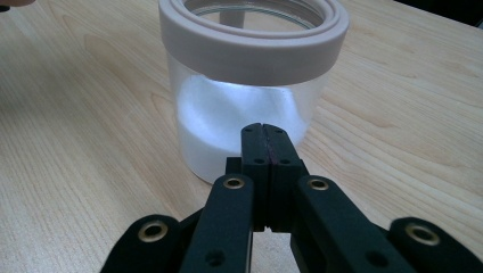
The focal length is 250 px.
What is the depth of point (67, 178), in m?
0.142
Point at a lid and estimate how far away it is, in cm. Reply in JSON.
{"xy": [238, 55], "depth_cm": 8.1}
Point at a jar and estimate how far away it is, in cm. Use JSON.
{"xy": [254, 48], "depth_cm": 7.9}
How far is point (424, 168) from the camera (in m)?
0.170
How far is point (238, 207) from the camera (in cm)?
6.3
